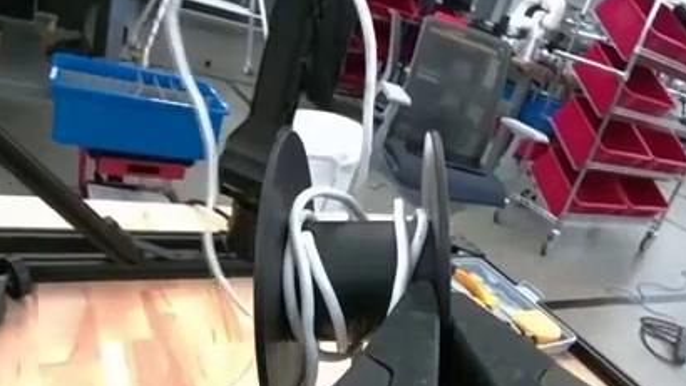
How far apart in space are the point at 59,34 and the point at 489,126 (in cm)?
225.7

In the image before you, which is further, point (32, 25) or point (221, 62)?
point (221, 62)

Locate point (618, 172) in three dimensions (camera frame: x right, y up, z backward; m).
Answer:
(1.775, 0.130, -3.353)

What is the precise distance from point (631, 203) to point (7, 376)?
370.7 cm

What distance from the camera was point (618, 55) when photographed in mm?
2970

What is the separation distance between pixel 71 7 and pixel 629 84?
3.062 meters

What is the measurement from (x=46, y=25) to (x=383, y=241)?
3428mm

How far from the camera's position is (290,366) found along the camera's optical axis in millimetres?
120

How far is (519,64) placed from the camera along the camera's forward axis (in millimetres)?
3380

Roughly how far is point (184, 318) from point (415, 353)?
0.509 metres

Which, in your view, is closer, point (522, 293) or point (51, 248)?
point (51, 248)

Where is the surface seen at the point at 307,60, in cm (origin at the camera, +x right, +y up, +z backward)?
(-3.6, 13.7, -57.5)

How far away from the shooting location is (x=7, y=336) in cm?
46.5

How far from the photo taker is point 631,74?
2.978 metres

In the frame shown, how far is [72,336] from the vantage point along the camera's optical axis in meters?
0.483

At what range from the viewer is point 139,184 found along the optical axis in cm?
210.3

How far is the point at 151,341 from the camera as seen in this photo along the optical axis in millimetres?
500

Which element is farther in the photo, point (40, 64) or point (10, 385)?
point (40, 64)

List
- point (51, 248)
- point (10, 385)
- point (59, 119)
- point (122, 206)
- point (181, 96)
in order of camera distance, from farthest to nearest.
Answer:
1. point (181, 96)
2. point (59, 119)
3. point (122, 206)
4. point (51, 248)
5. point (10, 385)

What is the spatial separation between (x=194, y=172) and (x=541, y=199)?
7.270ft

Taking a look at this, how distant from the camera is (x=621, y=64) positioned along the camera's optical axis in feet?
9.727

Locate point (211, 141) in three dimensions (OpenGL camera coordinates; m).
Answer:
(-0.141, 0.056, -0.607)

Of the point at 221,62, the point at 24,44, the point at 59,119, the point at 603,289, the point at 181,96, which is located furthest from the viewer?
the point at 221,62
